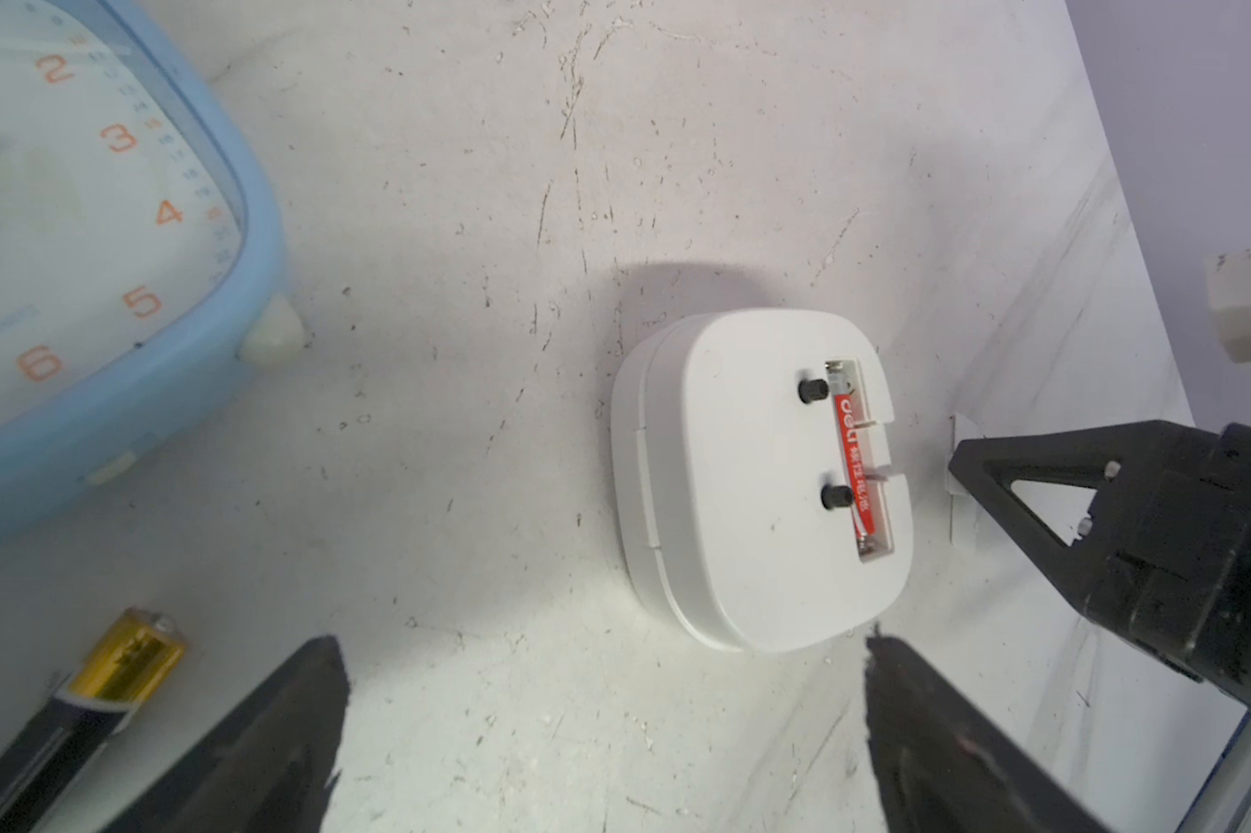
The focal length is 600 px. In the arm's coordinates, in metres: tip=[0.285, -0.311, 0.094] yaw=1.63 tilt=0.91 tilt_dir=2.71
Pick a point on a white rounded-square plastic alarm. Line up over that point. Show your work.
White rounded-square plastic alarm: at (763, 495)
Spot straight below the gripper: (465, 619)
Gap right in the picture ≈ 0.068 m
Gap up in the picture ≈ 0.029 m
Picture right, in the arm's axes = (cos(yaw), sin(yaw)) = (cos(1.63), sin(1.63)) = (-0.059, 0.998)
Picture up, in the arm's axes = (-sin(yaw), cos(yaw)) = (-0.998, -0.059)
Move = gap right · picture right + gap up · picture up = 0.068 · (-0.059, 0.998) + 0.029 · (-0.998, -0.059) = (-0.033, 0.066) m
Target = tip + move = (0.285, -0.311) + (-0.033, 0.066) = (0.252, -0.245) m
Length of the move = √((-0.033)² + 0.066²) = 0.074 m
Lined up before moving (within 0.02 m)? 0.074 ≥ 0.02, so no
